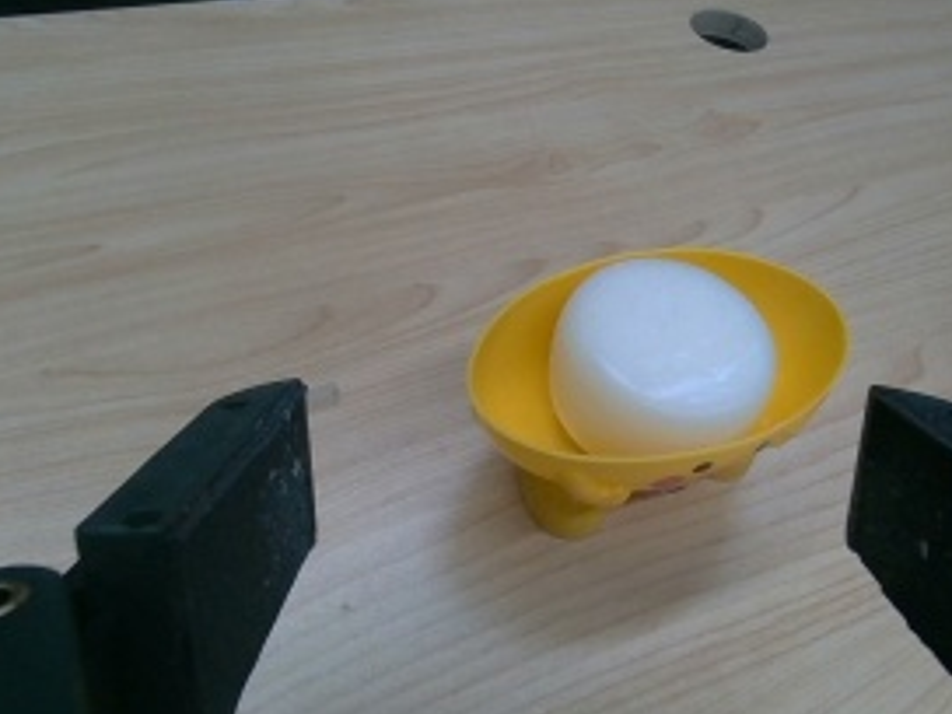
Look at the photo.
**What depth would a depth sensor at the camera report for the small yellow plastic chick-faced bowl (centimetres)?**
21.0

**Looking at the picture, what's the actual width of the white ball (centimetres)?**
6.4

**Guess how far the white ball is from the lens. Answer in centimetres.**
21.4

